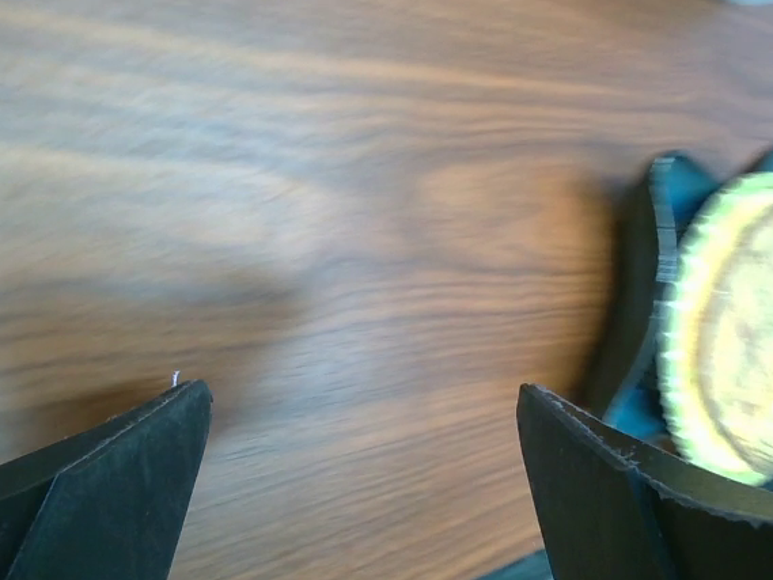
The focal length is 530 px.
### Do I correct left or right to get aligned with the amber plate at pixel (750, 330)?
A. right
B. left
A.

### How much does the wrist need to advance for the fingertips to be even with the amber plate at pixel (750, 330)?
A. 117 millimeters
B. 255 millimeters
A.

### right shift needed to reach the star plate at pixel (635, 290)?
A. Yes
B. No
A.

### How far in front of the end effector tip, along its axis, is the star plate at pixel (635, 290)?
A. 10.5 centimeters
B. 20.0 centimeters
A.

